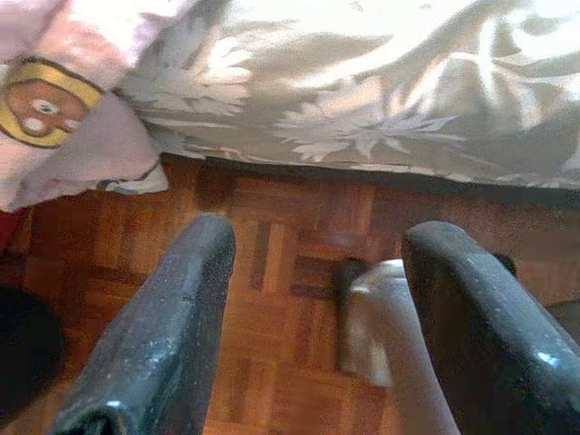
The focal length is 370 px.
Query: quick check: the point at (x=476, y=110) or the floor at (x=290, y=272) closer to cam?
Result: The point at (x=476, y=110)
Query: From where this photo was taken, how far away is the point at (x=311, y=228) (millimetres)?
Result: 676 mm
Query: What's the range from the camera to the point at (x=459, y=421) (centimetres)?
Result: 7.3 cm
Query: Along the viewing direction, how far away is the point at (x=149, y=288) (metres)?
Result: 0.065 m
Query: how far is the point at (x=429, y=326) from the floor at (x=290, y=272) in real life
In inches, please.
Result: 23.7 in
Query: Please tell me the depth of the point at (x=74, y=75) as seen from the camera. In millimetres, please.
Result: 228 mm
